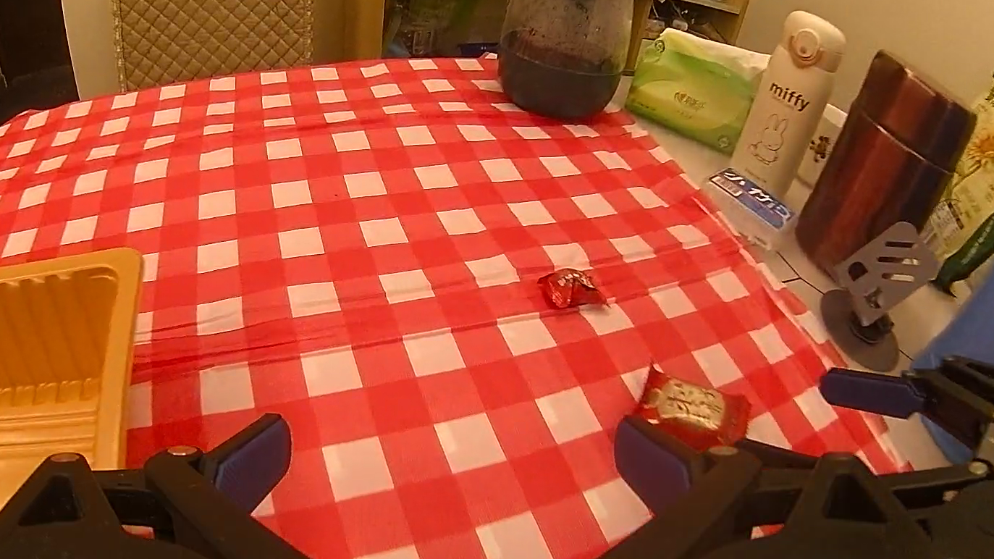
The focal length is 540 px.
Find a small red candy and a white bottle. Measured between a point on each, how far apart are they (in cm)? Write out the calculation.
Small red candy: at (566, 287), depth ≈ 32.1 cm
White bottle: at (795, 84), depth ≈ 38.6 cm
Difference across the image ≈ 29.9 cm
Depth difference = 38.6 - 32.1 = 6.5 cm
Total distance = sqrt(difference across the image^2 + depth difference^2) = sqrt(29.9^2 + 6.5^2) = 30.6 cm
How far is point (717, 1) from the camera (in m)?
1.099
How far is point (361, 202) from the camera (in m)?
0.383
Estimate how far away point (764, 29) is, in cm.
105.3
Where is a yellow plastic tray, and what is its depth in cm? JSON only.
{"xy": [6, 366], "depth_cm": 22.0}
